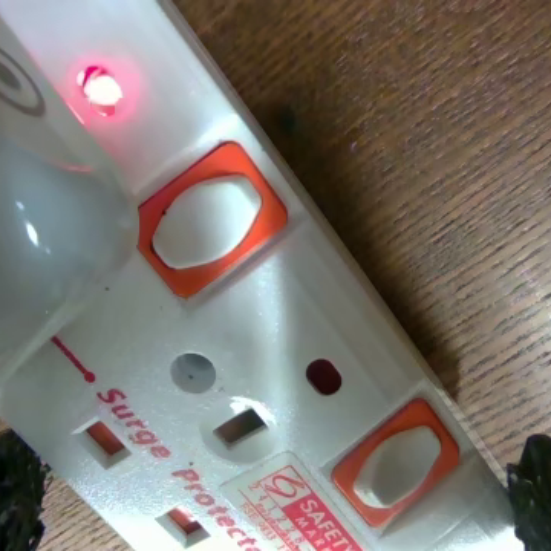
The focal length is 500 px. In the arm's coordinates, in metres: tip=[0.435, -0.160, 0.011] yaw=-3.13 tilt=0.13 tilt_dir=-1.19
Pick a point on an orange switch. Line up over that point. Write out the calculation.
Orange switch: at (406, 456)
Where the gripper would land: (280, 456)
Offset right in the picture: about 0.022 m
Offset up in the picture: about 0.005 m
Picture right, in the arm's axes = (cos(yaw), sin(yaw)) = (cos(-3.13), sin(-3.13)) = (-1.000, -0.012)
Picture up, in the arm's axes = (-sin(yaw), cos(yaw)) = (0.012, -1.000)
Move = offset right * picture right + offset up * picture up = 0.022 * (-1.000, -0.012) + 0.005 * (0.012, -1.000) = (-0.022, -0.005) m
Goal = tip + move = (0.435, -0.160) + (-0.022, -0.005) = (0.413, -0.165) m
Distance to move = sqrt((-0.022)^2 + (-0.005)^2) = 0.023 m
Lined up to begin with (within 0.02 m)? 0.023 >= 0.02, so no
